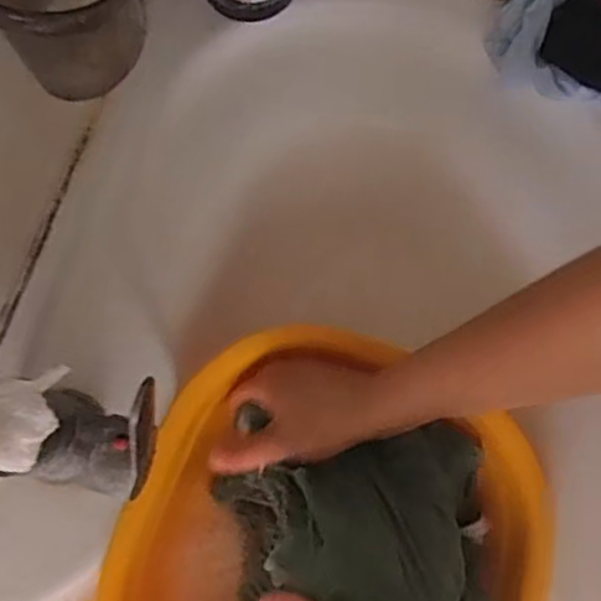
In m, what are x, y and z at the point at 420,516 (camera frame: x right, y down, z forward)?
(0.073, 0.128, 0.450)

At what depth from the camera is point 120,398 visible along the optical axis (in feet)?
1.630

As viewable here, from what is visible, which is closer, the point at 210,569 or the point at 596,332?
the point at 596,332

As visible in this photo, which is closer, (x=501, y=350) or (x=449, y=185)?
(x=501, y=350)

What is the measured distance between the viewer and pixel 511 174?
0.568 meters

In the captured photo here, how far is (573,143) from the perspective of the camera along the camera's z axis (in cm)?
54.1

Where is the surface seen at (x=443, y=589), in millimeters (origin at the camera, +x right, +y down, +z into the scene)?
(77, 154, 405)

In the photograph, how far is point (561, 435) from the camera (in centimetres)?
54.7

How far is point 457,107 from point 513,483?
0.292m

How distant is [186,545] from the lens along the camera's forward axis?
55.2 cm

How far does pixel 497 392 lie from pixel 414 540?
0.098m

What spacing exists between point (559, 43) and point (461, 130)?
0.348ft

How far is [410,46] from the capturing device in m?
0.557

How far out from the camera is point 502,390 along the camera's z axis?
1.357 ft

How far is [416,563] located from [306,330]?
6.39 inches

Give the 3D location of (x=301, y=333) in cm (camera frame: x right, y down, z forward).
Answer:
(0.1, 2.2, 50.1)

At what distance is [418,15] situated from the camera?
56.1cm

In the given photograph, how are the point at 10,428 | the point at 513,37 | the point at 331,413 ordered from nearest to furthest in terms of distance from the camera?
the point at 10,428
the point at 331,413
the point at 513,37

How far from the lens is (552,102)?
531 millimetres

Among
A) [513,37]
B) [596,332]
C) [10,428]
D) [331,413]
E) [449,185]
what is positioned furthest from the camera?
[449,185]

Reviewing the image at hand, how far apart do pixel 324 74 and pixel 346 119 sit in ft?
0.133

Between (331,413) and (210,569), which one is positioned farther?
(210,569)

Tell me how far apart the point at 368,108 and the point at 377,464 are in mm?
279
